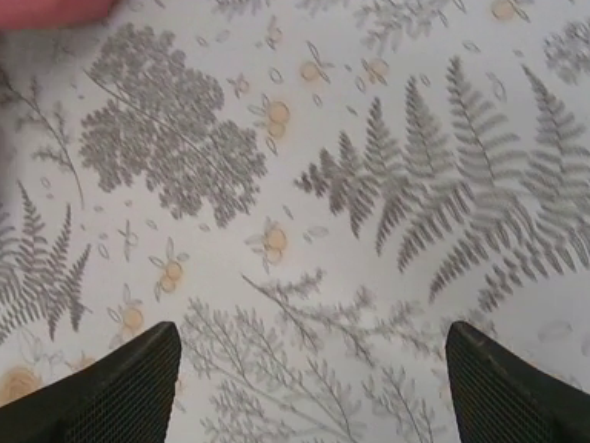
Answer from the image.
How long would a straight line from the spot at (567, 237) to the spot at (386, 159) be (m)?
That's roughly 0.082 m.
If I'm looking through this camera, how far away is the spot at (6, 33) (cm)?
37.6 cm from the camera.
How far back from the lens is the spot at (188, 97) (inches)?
Its depth is about 12.4 in.
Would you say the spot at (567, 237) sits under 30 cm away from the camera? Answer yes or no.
Yes.
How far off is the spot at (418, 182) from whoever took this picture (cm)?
The spot at (418, 182) sits about 25.8 cm away.
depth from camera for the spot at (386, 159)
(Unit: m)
It's about 0.265 m away.
